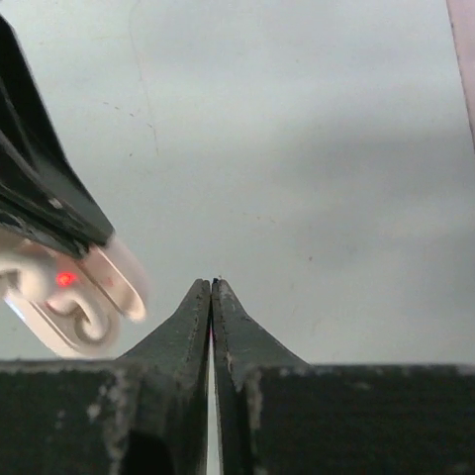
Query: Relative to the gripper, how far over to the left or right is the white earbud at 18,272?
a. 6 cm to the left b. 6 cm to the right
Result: a
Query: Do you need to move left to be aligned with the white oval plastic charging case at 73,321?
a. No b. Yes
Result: b
